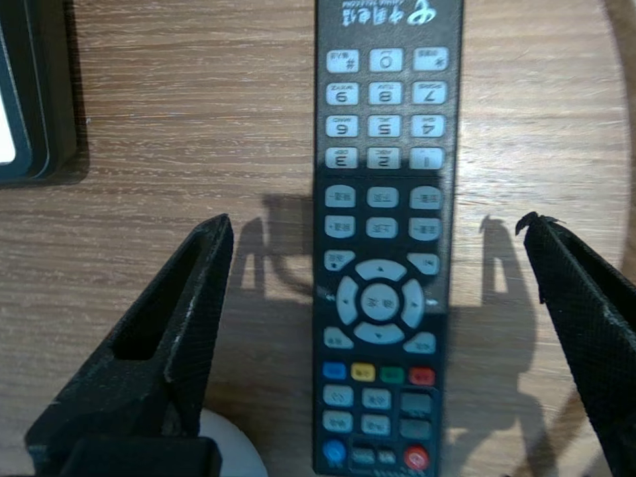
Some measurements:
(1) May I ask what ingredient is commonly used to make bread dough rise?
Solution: Yeast
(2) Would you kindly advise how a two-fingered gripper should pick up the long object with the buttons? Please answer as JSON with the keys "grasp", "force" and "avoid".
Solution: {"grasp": "close the fingers on the two long sides, near the middle", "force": "gentle but firm", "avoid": "pressing the buttons"}
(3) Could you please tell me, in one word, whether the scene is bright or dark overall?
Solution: Bright
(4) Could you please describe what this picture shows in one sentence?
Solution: A black remote control with pale and coloured buttons lies upside down to the camera on a wood-grain surface, between two dark gripper fingers, with parts of a dark device and a rounded white object at the left and bottom edges.
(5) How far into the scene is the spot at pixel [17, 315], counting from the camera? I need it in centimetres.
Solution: From where the picture was taken, the spot at pixel [17, 315] is about 19.6 cm away.
